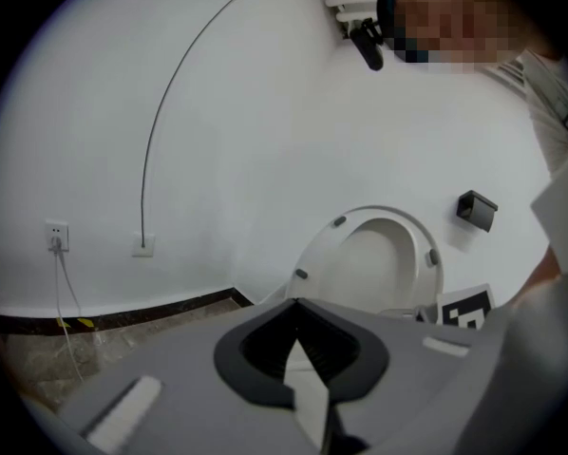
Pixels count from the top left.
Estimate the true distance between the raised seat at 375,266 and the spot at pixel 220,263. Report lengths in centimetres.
Looks like 77.7 cm.

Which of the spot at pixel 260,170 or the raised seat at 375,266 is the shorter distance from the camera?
The raised seat at 375,266, by the look of it.

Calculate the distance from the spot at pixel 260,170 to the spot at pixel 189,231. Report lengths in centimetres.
Straight line: 51.4 cm.

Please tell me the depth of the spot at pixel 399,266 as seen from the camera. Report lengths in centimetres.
29.4 cm from the camera.

